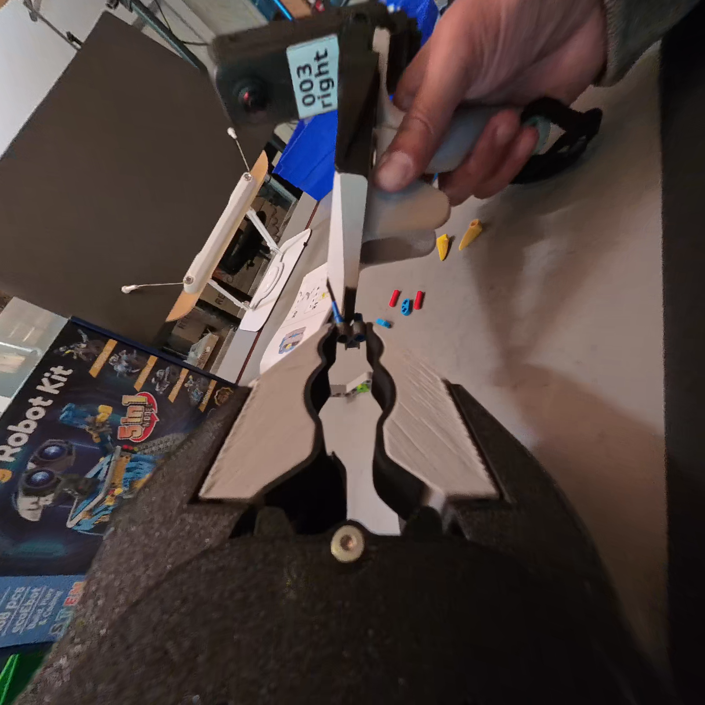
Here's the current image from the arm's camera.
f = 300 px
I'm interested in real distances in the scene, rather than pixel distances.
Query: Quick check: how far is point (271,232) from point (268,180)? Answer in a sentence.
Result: The distance separating point (271,232) and point (268,180) is roughly 70 cm.
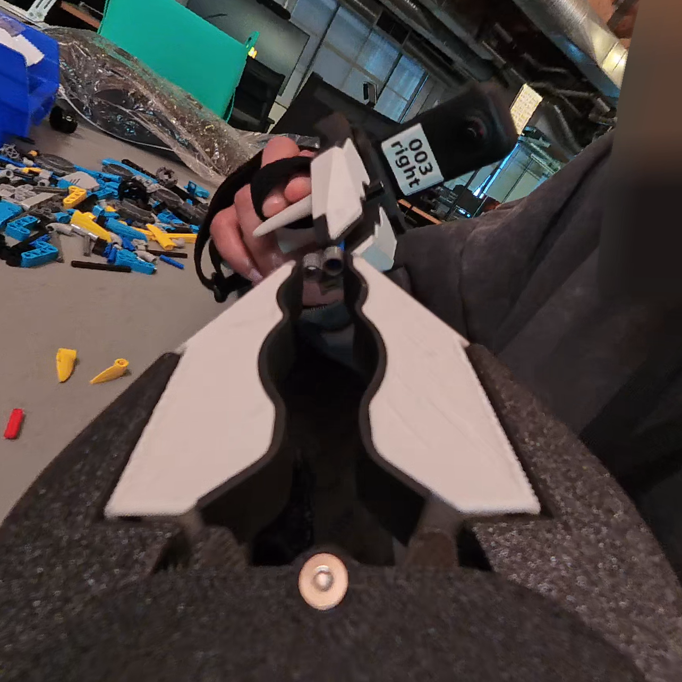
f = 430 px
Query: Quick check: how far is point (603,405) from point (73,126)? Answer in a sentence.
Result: The distance separating point (603,405) and point (73,126) is roughly 68 cm.
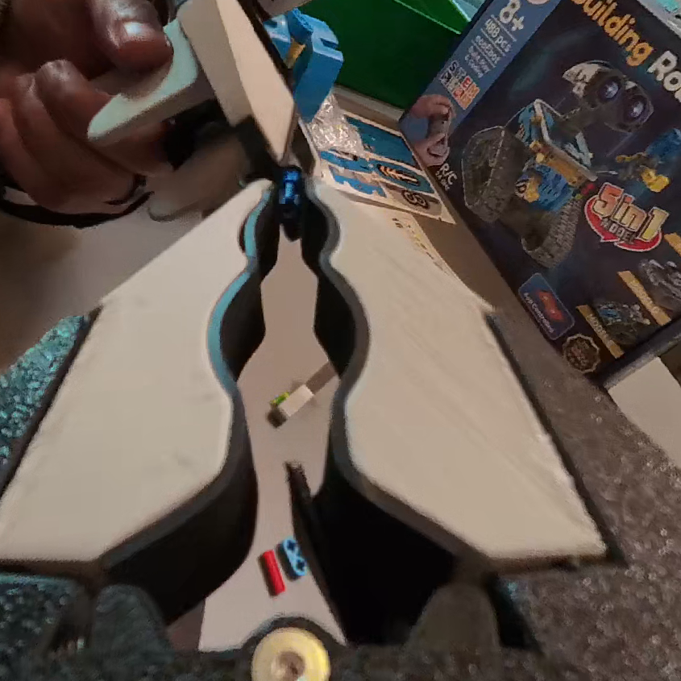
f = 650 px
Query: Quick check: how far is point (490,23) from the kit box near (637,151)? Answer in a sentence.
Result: The distance separating point (490,23) and the kit box near (637,151) is roughly 19 cm.
